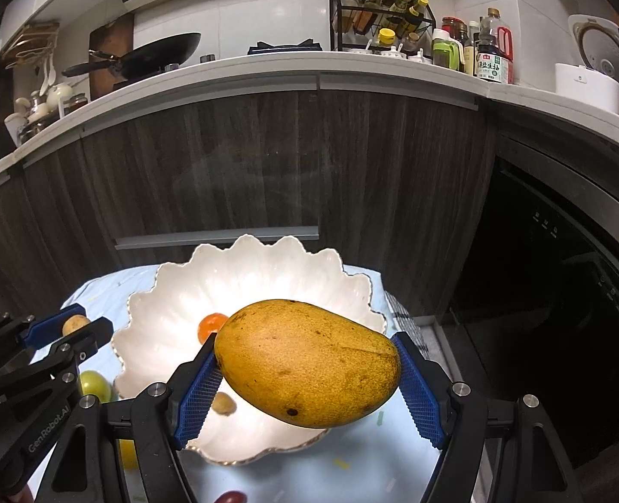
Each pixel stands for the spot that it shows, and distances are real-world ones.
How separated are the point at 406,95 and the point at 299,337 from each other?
53.5 centimetres

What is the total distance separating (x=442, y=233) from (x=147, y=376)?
69.0 cm

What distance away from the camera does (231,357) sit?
0.289 ft

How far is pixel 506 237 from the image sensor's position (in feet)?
1.516

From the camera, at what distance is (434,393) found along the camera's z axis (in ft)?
0.220

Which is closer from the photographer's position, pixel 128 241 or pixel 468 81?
pixel 468 81

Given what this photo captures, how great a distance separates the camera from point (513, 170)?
16.16 inches

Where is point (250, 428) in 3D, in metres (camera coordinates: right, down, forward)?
(-0.055, 0.163, 0.202)

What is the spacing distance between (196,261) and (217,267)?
31mm

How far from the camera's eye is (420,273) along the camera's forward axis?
2.334ft

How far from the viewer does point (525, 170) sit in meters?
0.372

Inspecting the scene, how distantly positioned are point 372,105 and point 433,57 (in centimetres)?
40.6

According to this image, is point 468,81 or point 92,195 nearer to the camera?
point 468,81

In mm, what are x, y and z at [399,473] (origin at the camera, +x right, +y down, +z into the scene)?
(79, 191, 161)

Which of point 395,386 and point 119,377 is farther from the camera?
point 119,377

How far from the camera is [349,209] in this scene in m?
0.595

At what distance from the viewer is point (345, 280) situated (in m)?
0.305

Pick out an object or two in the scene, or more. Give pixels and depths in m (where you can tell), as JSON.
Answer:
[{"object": "black oven", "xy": [562, 304]}, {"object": "bowl", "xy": [167, 299], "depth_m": 0.303}, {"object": "small tan fruit", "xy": [224, 403], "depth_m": 0.209}, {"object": "green fruit", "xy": [94, 384], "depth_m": 0.189}, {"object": "large yellow mango", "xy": [307, 362], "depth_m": 0.083}]
